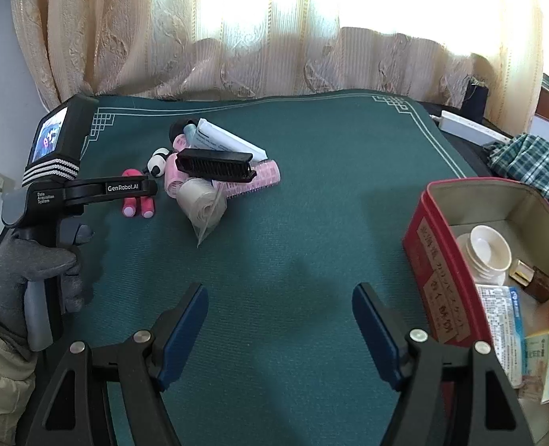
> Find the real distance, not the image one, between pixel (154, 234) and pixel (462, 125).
50.6 cm
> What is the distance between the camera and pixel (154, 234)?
23.4 cm
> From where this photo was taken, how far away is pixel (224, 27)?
34.0 cm
